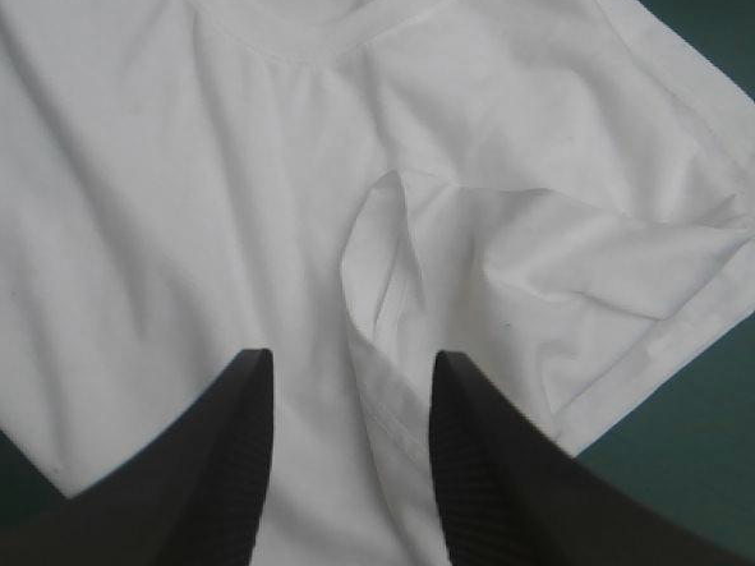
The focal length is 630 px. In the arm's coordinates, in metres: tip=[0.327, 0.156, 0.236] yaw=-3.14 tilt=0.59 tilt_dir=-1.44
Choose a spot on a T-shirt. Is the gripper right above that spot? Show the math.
T-shirt: pixel (359, 164)
Spot straight below the gripper: (374, 382)
Gap right in the picture ≈ -0.008 m
Gap up in the picture ≈ 0.099 m
Picture right, in the arm's axes = (cos(yaw), sin(yaw)) = (cos(-3.14), sin(-3.14)) = (-1.000, -0.002)
Picture up, in the arm's axes = (-sin(yaw), cos(yaw)) = (0.002, -1.000)
Move = gap right × picture right + gap up × picture up = -0.008 × (-1.000, -0.002) + 0.099 × (0.002, -1.000) = (0.008, -0.099) m
New position = tip + move = (0.327, 0.156) + (0.008, -0.099) = (0.335, 0.057) m
Length of the move = √(0.008² + (-0.099)²) = 0.099 m
Lined up (within 0.02 m)? 0.099 ≥ 0.02, so no
